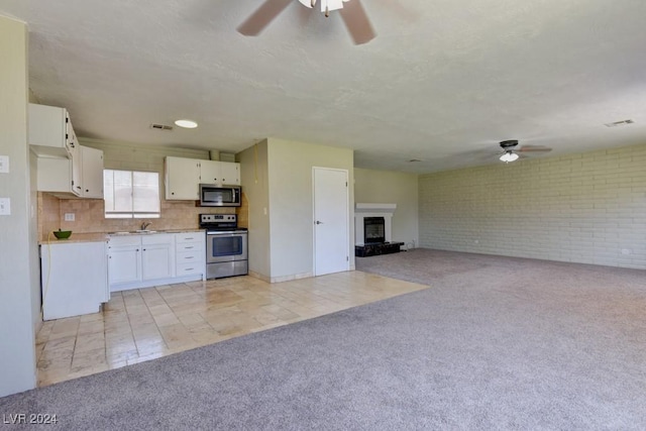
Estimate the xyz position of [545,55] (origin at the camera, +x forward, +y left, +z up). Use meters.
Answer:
(2.34, -1.72, 1.24)

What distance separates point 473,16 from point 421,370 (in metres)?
2.37

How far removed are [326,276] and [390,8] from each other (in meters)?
4.23

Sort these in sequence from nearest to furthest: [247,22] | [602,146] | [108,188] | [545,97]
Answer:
[247,22] → [545,97] → [108,188] → [602,146]

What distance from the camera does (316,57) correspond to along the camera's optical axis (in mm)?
2342

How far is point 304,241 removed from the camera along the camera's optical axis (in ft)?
17.0

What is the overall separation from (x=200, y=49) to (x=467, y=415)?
116 inches

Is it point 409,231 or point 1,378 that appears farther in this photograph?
point 409,231

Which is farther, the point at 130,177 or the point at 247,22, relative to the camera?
the point at 130,177

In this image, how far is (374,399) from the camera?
6.01 feet

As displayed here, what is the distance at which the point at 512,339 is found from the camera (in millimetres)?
2650

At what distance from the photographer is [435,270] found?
231 inches

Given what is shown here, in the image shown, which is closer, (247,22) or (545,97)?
(247,22)

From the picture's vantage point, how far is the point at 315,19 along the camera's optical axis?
6.24 ft

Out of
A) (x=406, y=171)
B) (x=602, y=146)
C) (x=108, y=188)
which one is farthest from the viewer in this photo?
(x=406, y=171)

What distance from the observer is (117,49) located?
219cm

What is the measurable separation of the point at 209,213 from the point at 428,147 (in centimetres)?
431

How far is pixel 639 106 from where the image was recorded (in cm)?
352

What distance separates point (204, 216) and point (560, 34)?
208 inches

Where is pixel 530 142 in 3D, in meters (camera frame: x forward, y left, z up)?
(5.32, -3.65, 1.28)

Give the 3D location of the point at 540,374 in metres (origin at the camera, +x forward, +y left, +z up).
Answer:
(2.07, -1.49, -1.10)

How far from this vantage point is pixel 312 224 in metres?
5.27

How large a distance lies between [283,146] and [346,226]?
192cm
